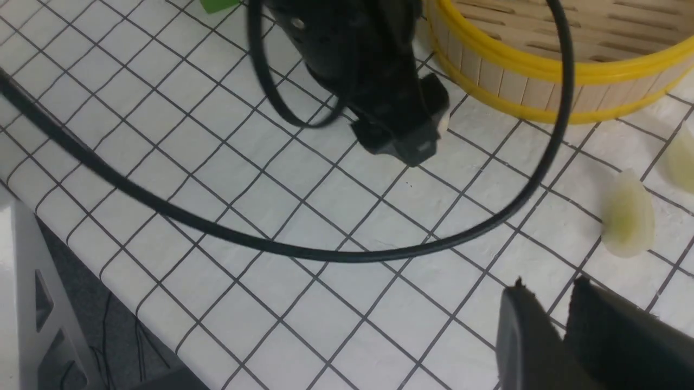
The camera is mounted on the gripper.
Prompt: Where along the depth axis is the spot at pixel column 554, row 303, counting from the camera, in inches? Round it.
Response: Looks like 13in.

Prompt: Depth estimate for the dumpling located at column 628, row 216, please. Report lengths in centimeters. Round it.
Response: Looks like 33cm.

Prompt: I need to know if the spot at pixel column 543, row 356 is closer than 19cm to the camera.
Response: Yes

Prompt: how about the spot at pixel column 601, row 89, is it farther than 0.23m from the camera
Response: Yes

